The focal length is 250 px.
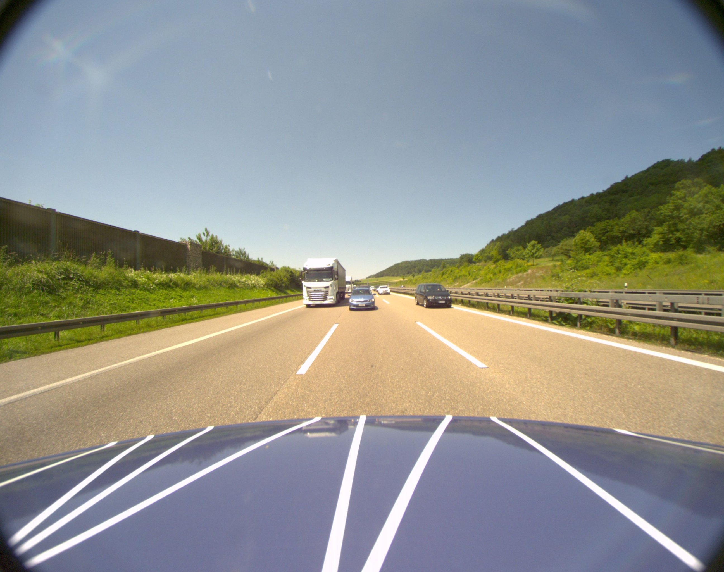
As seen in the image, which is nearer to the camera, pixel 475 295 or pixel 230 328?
pixel 230 328

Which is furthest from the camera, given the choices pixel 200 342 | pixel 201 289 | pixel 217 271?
pixel 217 271

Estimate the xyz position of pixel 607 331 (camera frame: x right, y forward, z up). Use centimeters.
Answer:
(754, 785, -132)

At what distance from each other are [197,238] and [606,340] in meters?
36.9

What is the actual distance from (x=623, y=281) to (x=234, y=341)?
134 feet

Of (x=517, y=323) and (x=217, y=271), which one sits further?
(x=217, y=271)

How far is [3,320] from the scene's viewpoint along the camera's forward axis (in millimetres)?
8543

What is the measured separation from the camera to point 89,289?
12409mm

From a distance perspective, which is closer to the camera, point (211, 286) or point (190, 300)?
point (190, 300)

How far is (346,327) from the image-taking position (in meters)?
10.4

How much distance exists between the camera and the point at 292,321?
41.9ft

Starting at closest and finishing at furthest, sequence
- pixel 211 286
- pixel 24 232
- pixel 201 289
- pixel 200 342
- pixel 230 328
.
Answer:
pixel 200 342
pixel 230 328
pixel 24 232
pixel 201 289
pixel 211 286

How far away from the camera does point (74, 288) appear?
11.6 meters

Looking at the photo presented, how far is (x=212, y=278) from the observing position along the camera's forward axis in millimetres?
23212

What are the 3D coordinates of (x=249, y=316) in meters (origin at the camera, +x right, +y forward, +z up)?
(-6.87, 15.37, -1.68)

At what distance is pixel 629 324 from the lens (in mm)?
6716

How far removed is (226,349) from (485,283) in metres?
65.8

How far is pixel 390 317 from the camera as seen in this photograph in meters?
13.0

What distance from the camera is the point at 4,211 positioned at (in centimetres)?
1115

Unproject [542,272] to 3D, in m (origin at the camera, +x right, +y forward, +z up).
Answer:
(32.28, 45.73, 2.99)

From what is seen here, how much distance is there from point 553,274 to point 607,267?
9442 millimetres

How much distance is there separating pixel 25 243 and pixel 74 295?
3.60 metres

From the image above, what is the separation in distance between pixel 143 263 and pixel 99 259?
334 centimetres
